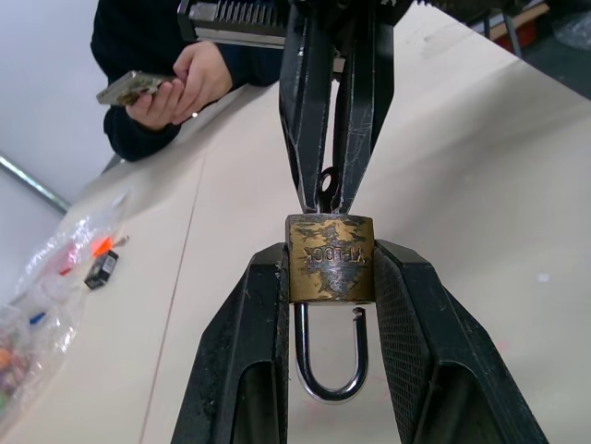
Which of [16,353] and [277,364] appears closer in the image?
[277,364]

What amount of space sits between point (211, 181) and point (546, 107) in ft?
1.272

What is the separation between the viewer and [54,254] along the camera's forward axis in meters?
0.631

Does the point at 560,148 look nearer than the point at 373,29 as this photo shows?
No

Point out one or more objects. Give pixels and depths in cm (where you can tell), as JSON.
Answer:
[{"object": "thin silvery key", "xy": [326, 180]}, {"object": "small brass padlock", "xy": [330, 258], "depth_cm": 9.9}]

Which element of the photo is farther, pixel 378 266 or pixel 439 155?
pixel 439 155

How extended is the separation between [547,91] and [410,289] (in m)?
0.280

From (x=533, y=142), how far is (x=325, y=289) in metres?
0.225

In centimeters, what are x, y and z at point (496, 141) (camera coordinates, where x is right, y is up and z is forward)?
(14.6, 6.1, 26.4)

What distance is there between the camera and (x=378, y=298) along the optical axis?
0.094 m

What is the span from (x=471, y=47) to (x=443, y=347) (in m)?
0.393

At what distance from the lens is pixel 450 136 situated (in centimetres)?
29.4

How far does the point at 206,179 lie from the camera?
1.725 ft

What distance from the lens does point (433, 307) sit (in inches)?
2.66

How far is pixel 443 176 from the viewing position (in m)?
0.269

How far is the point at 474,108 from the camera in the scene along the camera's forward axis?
301 millimetres

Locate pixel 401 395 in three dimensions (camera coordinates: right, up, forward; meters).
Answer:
(0.021, -0.034, 0.073)

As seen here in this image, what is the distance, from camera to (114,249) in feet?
1.777
